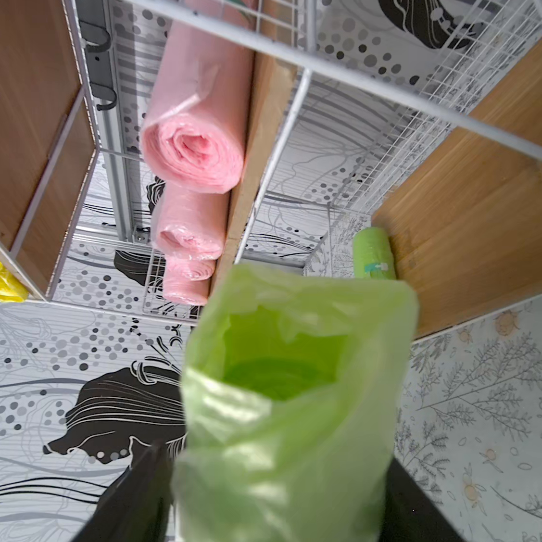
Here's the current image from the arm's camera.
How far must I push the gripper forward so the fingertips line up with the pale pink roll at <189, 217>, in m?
0.133 meters

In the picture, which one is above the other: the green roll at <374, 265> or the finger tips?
The green roll at <374, 265>

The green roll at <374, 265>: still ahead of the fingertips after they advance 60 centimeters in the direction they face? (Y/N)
N

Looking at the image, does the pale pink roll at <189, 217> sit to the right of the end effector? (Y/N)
N

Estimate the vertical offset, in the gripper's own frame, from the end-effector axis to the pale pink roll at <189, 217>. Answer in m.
Up 0.026 meters

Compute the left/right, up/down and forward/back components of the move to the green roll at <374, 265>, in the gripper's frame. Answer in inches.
Right 5.1 inches, down 3.3 inches and forward 11.8 inches

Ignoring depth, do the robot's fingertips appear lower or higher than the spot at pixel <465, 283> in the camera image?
Lower

